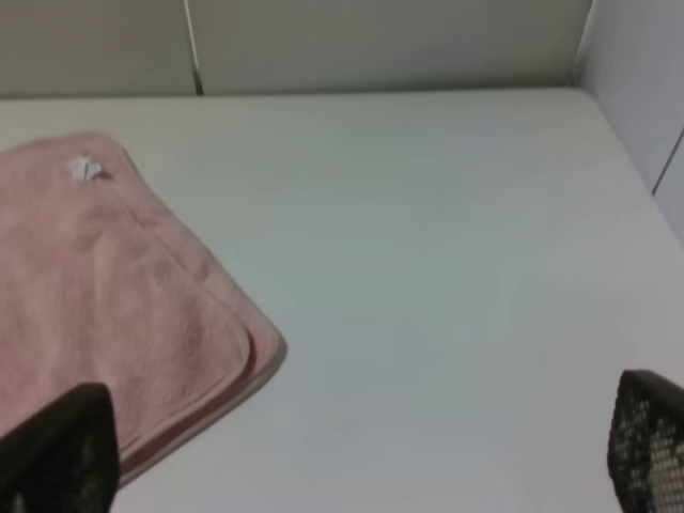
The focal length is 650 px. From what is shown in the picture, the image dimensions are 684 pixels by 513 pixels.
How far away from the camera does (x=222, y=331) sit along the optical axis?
0.452m

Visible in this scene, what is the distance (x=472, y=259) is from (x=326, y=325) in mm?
134

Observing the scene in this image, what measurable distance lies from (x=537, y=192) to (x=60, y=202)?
410 millimetres

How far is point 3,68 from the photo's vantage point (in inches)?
26.29

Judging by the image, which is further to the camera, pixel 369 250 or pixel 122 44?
pixel 122 44

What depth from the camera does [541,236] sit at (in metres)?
0.539

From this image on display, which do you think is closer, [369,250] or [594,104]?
[369,250]

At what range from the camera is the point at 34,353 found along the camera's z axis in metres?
0.446

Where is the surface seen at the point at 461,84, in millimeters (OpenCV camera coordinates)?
(131, -196, 736)

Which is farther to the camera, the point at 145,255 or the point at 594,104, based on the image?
the point at 594,104

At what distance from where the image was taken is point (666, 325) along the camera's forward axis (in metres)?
0.476

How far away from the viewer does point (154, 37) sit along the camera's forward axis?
662 millimetres

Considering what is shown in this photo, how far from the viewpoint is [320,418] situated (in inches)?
16.39

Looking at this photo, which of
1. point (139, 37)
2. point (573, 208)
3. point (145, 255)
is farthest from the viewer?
point (139, 37)

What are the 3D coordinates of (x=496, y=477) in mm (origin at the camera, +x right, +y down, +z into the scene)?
(91, 131, 392)

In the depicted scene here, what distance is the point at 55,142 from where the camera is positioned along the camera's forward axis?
0.615 m

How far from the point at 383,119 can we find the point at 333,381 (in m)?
0.317

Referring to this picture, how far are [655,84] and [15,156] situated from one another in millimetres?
577

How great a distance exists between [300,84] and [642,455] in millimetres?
656

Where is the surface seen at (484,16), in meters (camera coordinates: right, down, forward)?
(0.146, -0.251, 0.681)

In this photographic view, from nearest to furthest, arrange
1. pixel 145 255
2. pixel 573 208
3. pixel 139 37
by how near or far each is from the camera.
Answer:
pixel 145 255 → pixel 573 208 → pixel 139 37

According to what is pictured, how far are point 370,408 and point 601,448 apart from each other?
0.473ft

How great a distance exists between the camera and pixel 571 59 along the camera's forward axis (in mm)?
729
